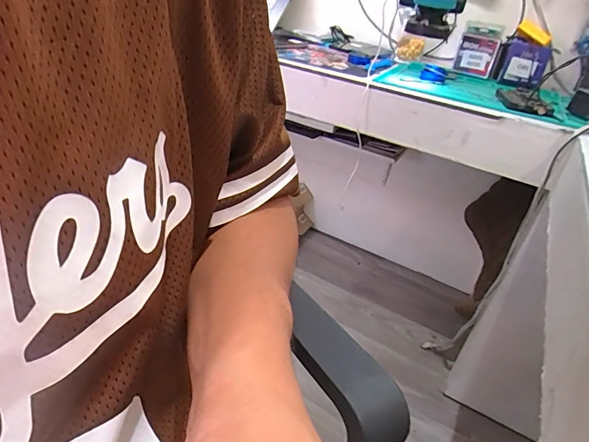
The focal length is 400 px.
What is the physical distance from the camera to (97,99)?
5.53 inches

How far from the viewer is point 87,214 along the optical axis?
143mm

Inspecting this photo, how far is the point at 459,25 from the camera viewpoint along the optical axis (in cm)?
88.2

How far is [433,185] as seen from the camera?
1.375 metres

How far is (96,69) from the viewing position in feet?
0.459

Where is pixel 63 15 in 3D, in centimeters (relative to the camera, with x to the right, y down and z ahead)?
(-7.7, -6.8, 13.2)

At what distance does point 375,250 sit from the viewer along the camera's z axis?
1636 millimetres

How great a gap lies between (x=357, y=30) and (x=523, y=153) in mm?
600

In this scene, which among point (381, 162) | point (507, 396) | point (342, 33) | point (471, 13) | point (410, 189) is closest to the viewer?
point (471, 13)

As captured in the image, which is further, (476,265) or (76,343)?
(476,265)

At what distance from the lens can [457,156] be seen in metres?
0.821

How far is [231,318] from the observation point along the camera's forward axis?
0.186 meters

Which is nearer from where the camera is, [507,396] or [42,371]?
[42,371]

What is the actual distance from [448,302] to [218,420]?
1.452 meters

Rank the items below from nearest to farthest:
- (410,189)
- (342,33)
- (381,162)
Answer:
(342,33), (381,162), (410,189)

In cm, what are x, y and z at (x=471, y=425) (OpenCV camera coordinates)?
(47.8, 55.4, 107.0)

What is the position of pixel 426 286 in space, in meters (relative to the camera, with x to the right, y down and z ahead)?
(0.507, 0.253, 1.520)

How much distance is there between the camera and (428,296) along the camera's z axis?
1.480m

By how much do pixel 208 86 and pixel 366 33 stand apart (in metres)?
1.033

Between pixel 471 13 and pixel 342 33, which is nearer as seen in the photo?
pixel 471 13

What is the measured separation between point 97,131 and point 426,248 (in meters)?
1.497

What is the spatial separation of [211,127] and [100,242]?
0.095 m

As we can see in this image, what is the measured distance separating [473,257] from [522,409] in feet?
1.651
